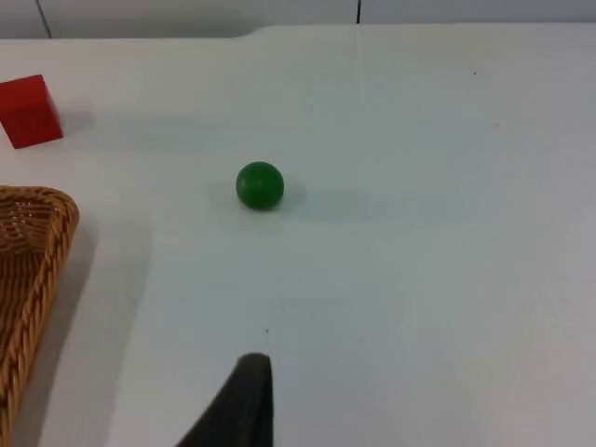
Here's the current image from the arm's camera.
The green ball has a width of 4.3 centimetres.
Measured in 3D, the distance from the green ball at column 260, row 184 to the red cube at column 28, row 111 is 24.8 centimetres.
